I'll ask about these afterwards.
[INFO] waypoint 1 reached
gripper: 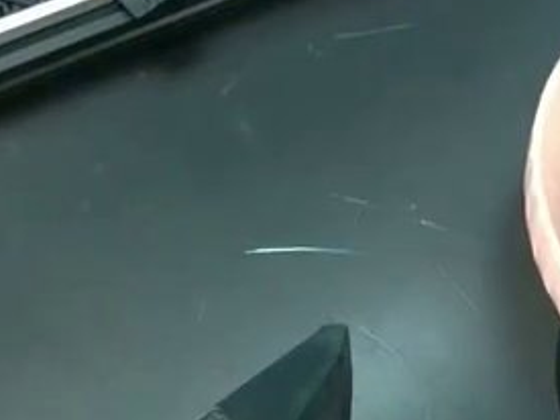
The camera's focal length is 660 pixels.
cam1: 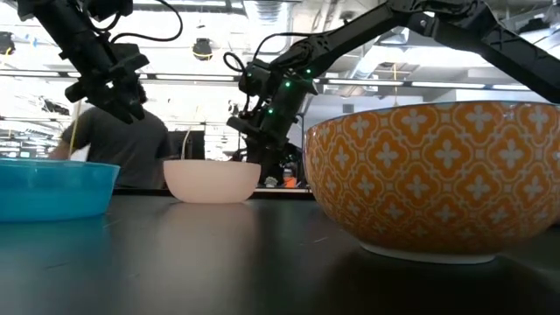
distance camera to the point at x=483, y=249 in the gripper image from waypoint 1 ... 269 millimeters
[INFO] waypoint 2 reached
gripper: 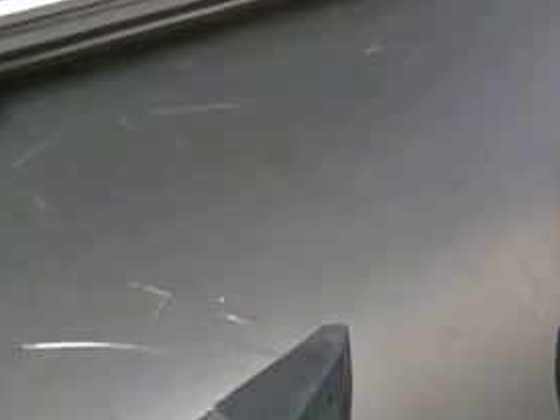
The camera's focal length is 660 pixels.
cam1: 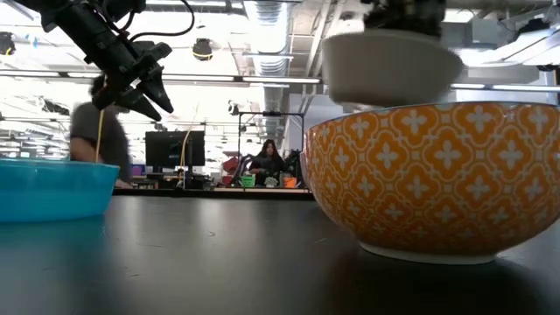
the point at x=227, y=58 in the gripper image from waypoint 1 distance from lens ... 320 millimeters
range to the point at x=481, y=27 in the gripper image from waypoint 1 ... 320 millimeters
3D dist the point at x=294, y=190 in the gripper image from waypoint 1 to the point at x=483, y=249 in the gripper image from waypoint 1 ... 85 millimeters
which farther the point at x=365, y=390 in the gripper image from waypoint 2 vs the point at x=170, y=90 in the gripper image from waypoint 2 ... the point at x=170, y=90 in the gripper image from waypoint 2
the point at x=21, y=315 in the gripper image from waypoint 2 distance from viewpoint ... 264 millimeters
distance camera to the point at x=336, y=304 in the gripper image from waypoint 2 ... 279 millimeters
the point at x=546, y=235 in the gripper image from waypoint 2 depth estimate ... 309 millimeters
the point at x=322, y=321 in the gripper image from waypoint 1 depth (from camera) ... 261 millimeters
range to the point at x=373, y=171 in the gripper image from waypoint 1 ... 289 millimeters
